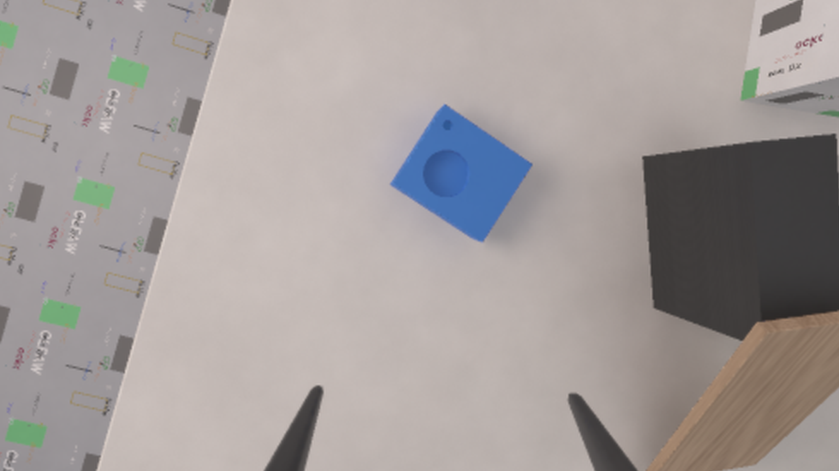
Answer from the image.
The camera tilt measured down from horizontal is 80°.
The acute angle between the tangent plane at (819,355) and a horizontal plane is 36°.
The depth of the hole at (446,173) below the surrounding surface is 0.6 cm.
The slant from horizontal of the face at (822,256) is 0°.
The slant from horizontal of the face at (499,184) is 0°.
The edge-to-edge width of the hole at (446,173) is 2.7 cm.
